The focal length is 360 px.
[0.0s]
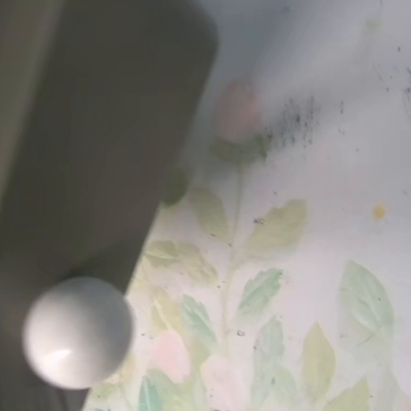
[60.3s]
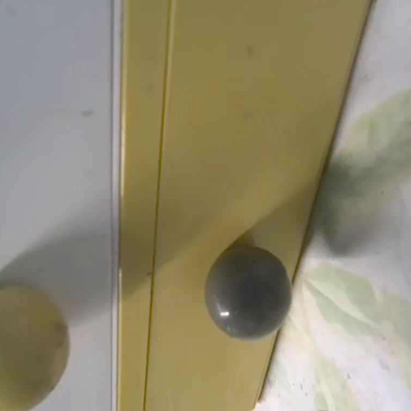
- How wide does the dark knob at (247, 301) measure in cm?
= 2.8
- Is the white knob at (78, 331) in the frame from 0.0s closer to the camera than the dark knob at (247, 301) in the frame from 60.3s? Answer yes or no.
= Yes
